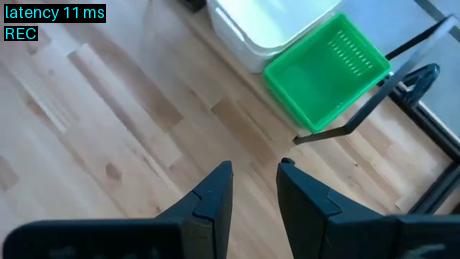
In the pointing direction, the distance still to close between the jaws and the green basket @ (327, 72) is twelve inches.
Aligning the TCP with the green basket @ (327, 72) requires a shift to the right.
